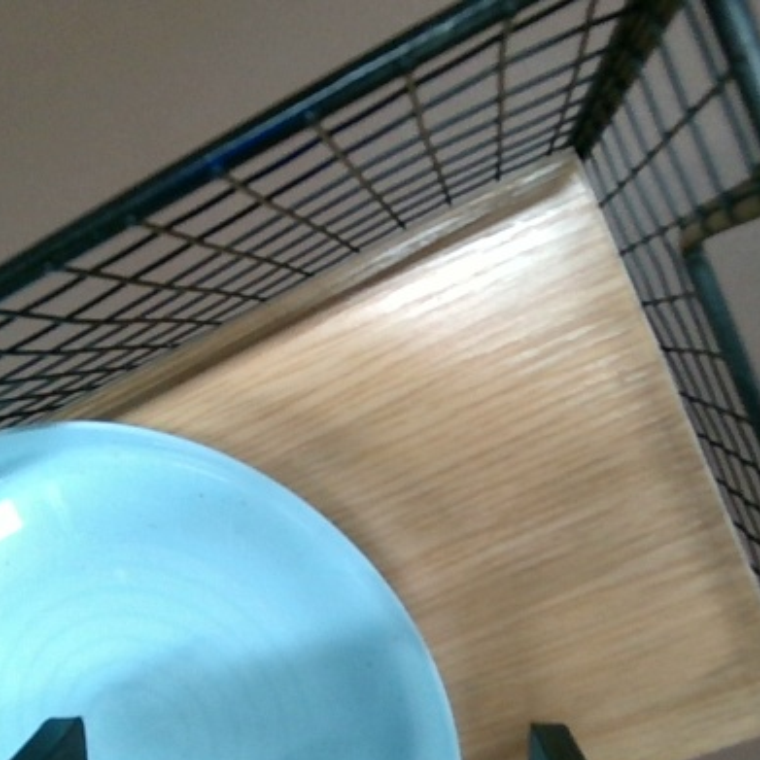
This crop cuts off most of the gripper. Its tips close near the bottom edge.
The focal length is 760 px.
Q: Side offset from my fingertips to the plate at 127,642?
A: left: 5.3 centimeters
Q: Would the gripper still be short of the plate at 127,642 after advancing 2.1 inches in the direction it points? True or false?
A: false
